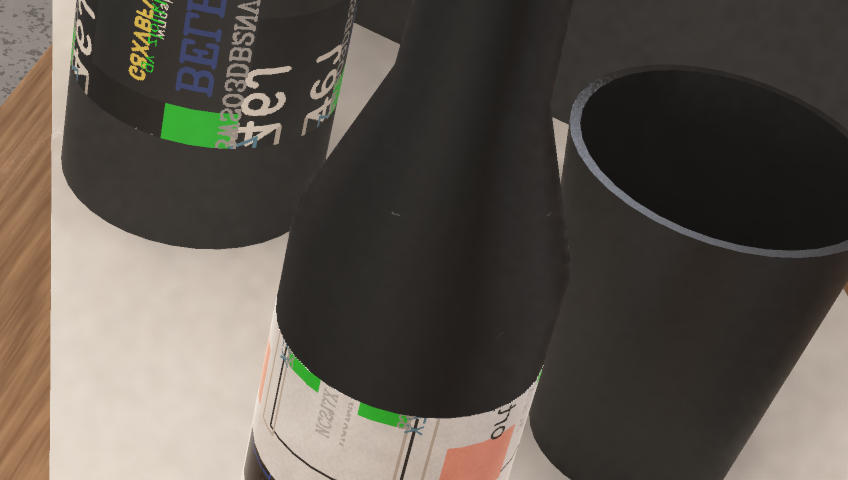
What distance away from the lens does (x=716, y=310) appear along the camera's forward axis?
1.589 ft

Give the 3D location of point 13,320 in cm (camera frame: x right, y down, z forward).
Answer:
(-12.3, 2.4, 55.4)

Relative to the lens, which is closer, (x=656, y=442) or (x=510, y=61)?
(x=510, y=61)

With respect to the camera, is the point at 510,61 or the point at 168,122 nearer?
the point at 510,61

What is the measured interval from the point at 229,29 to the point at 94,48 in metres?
0.050

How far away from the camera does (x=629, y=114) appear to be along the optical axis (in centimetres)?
53.8

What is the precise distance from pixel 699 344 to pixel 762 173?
77 millimetres

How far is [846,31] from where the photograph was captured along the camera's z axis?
0.630 m

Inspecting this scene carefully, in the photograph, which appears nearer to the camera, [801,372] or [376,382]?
[376,382]

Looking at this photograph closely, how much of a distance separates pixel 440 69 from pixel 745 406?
0.204 metres

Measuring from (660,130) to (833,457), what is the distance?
0.120 m

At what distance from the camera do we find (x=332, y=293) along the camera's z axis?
372mm

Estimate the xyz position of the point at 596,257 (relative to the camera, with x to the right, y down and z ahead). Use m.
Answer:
(0.046, 0.005, 0.495)

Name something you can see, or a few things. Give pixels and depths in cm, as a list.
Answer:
- cup (673, 296): 48.5 cm

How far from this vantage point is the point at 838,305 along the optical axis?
0.644 metres

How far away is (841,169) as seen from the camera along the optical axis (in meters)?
0.528

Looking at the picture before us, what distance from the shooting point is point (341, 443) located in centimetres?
38.9

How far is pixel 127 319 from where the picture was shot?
0.563 meters
